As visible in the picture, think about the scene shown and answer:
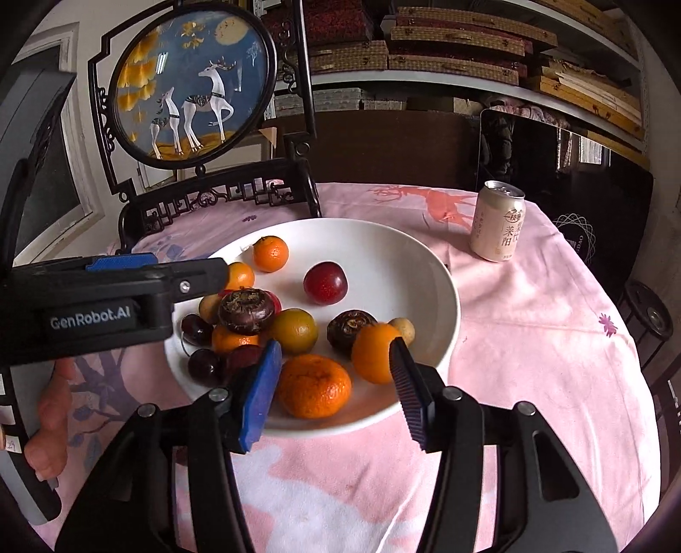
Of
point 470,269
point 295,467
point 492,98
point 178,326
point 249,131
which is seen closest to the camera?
point 295,467

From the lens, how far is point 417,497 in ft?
0.355

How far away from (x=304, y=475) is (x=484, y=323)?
18.8 centimetres

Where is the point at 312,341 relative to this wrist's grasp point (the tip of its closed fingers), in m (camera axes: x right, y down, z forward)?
(-0.019, 0.009, 0.057)

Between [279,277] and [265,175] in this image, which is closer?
[279,277]

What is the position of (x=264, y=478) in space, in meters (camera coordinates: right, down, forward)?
(-0.045, 0.125, 0.124)

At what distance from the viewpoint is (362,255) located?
288mm

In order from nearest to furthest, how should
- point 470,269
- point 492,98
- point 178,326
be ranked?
point 178,326 → point 470,269 → point 492,98

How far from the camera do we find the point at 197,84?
28.4 centimetres

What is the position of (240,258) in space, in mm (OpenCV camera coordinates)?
(-111, -23, 289)

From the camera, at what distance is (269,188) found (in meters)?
0.420

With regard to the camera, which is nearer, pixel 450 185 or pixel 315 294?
pixel 315 294

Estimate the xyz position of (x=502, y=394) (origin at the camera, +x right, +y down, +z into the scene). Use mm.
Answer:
(123, 87, 152)

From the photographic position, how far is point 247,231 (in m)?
0.377

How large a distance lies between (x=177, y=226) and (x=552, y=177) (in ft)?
3.839

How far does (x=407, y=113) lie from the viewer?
32.49 inches

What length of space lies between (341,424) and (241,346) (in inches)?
3.13

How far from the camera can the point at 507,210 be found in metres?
0.239

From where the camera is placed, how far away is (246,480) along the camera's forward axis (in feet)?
0.402

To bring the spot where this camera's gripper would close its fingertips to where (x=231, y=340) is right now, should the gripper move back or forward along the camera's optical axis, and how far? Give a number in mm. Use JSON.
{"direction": "forward", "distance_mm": 44}

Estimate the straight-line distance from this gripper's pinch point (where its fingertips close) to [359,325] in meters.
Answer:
0.059

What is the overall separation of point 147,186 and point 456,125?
1.502 m

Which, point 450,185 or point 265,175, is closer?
point 265,175

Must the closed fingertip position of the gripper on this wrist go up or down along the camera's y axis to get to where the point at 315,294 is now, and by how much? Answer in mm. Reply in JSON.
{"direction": "up", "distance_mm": 22}

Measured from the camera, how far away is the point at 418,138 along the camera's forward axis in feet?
2.830

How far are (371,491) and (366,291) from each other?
0.175 metres

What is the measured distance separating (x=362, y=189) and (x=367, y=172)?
1.891ft
